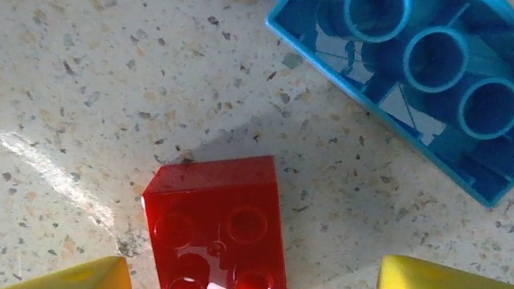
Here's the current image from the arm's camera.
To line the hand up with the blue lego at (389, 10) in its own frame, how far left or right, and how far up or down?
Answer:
right 29 mm / up 61 mm
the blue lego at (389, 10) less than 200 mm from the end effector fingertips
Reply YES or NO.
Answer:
YES
